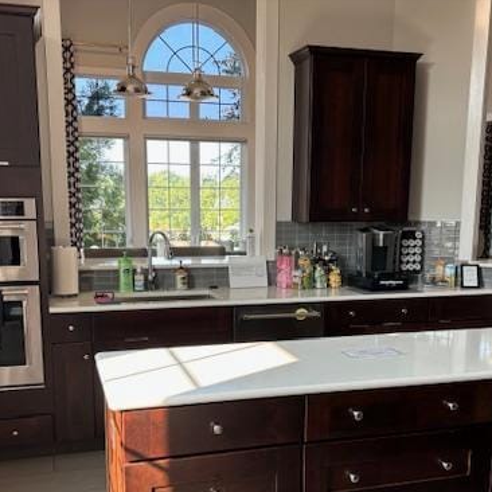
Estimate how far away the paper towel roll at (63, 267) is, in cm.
385.4
